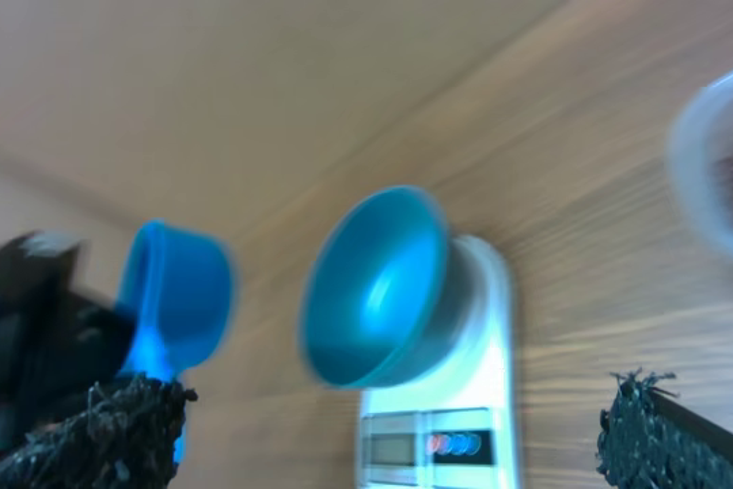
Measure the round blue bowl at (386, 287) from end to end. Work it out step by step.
Real span ~ 15.7 cm
Edges: (360, 387), (414, 188)
Span in pixels = sqrt((414 - 360)**2 + (387 - 188)**2) = 206 px
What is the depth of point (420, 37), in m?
0.531
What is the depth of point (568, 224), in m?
0.352
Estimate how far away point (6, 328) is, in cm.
19.3
